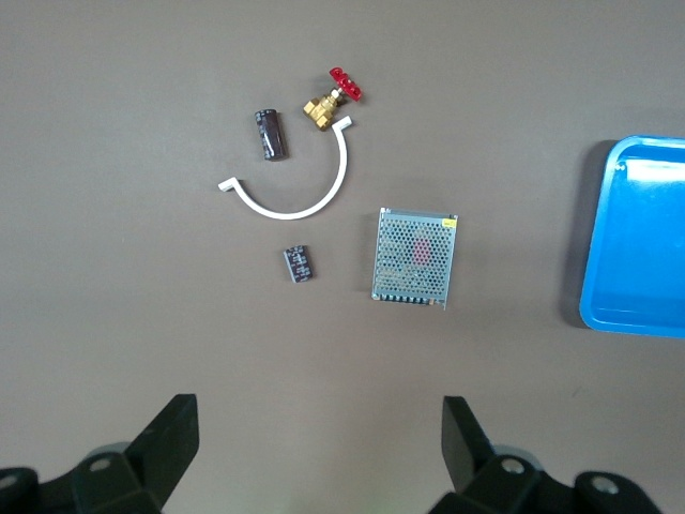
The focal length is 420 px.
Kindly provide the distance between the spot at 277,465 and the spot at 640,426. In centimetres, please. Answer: 56 cm.
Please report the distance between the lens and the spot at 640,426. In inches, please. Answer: 25 in.
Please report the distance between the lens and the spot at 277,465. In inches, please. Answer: 26 in.
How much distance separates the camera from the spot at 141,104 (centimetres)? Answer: 56 cm.
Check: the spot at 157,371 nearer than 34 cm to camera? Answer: No.
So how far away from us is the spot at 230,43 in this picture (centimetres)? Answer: 55 cm.
